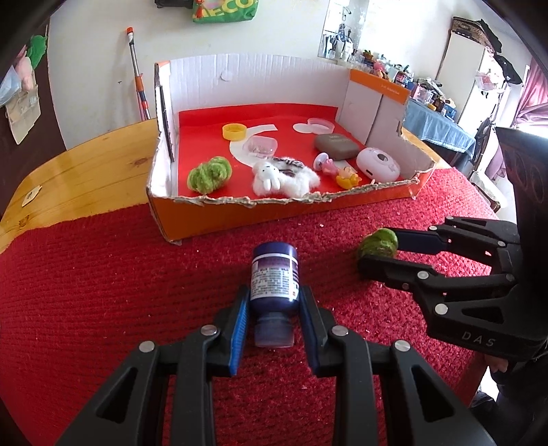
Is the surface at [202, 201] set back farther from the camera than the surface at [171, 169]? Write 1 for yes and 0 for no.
0
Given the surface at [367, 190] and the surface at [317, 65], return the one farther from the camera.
The surface at [317, 65]
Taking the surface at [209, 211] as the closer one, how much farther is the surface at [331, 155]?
Approx. 10.1 cm
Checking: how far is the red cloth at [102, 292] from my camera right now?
Approx. 10.7 cm
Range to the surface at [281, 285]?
Approx. 10.6 cm
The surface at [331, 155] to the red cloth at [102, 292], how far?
Approx. 25.6 cm
